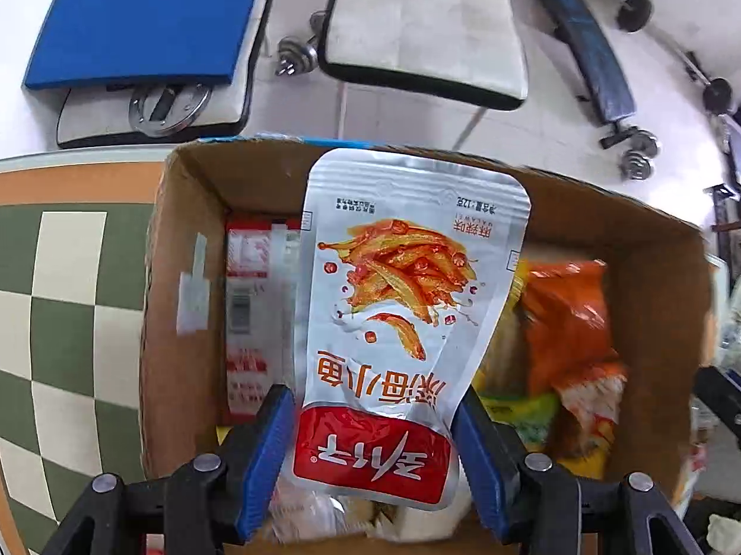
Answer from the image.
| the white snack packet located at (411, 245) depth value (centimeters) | 9.1 |
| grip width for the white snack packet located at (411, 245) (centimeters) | 5.4 |
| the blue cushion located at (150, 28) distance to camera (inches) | 16.1 |
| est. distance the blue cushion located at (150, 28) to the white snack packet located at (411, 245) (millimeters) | 672 |
